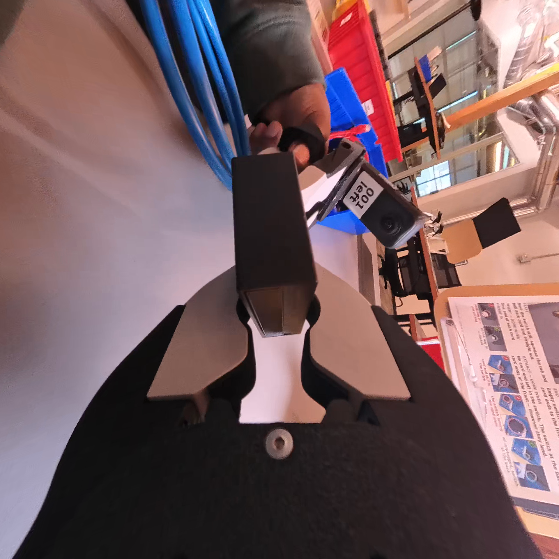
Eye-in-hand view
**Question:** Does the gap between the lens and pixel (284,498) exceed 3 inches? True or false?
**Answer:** False.

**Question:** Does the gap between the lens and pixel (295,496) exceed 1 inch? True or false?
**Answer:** True.

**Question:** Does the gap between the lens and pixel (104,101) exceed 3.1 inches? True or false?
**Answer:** True.

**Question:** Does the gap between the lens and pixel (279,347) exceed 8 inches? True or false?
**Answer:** True.

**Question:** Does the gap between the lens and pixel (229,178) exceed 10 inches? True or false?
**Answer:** False.

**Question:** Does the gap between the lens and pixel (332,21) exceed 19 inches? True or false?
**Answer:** True.

